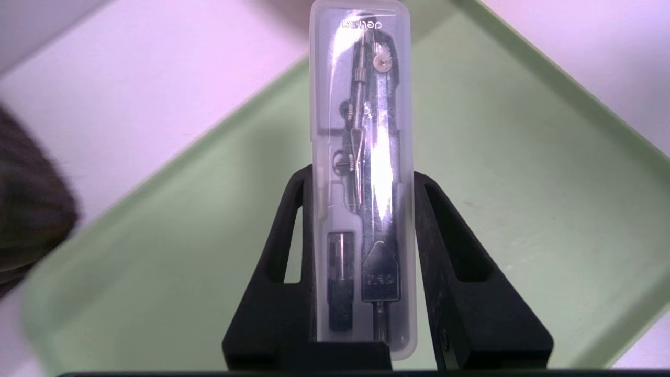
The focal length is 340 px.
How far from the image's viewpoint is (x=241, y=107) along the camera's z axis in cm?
24.9

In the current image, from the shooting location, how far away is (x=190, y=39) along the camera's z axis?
0.28 m

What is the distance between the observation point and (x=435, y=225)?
13.2 centimetres

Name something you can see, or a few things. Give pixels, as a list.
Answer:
- clear case [361, 131]

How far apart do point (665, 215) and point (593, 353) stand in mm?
100

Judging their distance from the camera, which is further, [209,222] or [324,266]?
[209,222]

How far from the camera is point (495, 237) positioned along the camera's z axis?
0.720 feet

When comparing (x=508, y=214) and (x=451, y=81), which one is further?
(x=451, y=81)

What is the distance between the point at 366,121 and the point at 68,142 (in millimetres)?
255

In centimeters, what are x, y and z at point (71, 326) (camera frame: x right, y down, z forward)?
(-17.9, 9.3, 22.8)

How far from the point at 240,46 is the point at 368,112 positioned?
0.17 m

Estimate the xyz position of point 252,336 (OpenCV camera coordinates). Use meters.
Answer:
(-0.023, 0.041, 0.094)

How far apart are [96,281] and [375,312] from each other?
203 millimetres

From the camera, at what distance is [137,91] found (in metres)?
0.28

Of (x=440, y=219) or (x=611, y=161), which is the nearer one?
(x=440, y=219)

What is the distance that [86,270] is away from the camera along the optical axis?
0.776 feet

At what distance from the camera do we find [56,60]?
0.955 ft

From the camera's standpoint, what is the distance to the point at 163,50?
283mm
